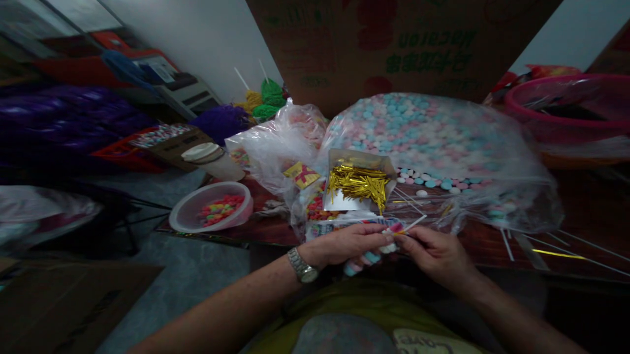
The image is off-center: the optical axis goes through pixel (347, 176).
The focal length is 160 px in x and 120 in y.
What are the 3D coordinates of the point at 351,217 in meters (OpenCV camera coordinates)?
(0.008, 0.120, 0.348)

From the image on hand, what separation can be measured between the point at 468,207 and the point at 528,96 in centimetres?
47.7

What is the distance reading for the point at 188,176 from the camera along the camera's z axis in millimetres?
1409

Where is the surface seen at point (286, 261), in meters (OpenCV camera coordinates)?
(-0.081, 0.149, 0.209)

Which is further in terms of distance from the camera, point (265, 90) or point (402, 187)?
point (265, 90)

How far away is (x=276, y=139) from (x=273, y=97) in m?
1.609

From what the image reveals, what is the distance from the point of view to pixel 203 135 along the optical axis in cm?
145.2

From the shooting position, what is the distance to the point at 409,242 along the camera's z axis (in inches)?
8.46

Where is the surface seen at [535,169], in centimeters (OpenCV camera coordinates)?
(42.0, -2.3, 35.3)

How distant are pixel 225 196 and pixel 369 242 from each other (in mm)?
421

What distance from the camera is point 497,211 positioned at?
0.352m

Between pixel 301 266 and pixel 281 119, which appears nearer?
pixel 301 266

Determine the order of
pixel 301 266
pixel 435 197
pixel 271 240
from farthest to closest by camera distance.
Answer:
1. pixel 435 197
2. pixel 271 240
3. pixel 301 266

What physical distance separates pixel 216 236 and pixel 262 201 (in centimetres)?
13.6

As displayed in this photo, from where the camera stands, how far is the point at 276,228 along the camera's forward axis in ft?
1.227

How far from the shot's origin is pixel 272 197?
446 millimetres

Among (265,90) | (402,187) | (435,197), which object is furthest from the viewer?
(265,90)

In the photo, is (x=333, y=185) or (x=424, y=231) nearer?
(x=424, y=231)

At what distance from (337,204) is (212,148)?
1.207 ft

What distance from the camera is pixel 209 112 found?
1729 mm

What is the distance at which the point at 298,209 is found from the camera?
1.224 ft

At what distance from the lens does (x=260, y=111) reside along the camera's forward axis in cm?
161.0

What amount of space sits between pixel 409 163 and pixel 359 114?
25.0cm
